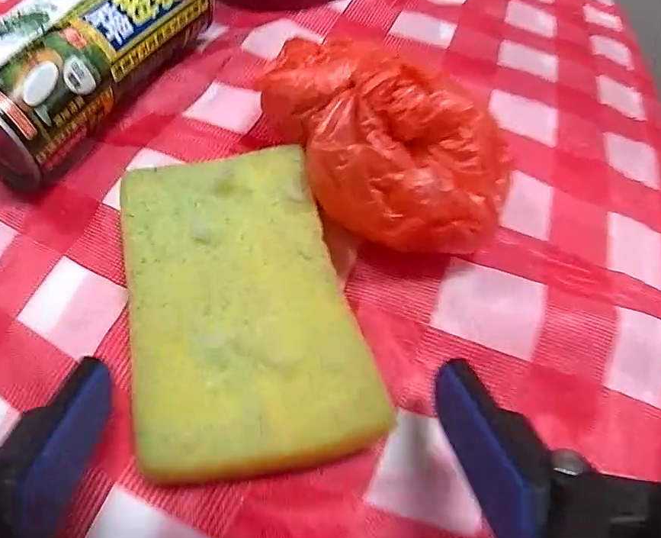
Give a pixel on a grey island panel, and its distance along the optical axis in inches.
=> I don't see a grey island panel.
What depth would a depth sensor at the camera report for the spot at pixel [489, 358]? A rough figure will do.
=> 5 in
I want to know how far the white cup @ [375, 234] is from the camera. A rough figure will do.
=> I can't answer that: there isn't a white cup in the photo.
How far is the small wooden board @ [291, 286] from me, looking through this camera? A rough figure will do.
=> The camera can't see the small wooden board from here.
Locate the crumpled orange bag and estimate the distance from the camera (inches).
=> [396, 154], 5 in
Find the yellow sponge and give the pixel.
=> [243, 322]
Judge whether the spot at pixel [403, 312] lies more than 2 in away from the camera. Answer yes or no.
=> yes
